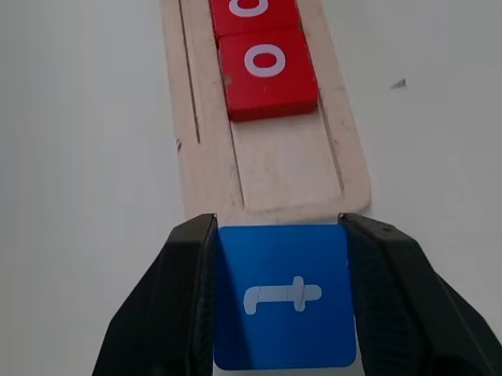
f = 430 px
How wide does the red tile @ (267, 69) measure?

around 1.2 inches

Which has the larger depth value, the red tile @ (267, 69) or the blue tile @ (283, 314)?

the red tile

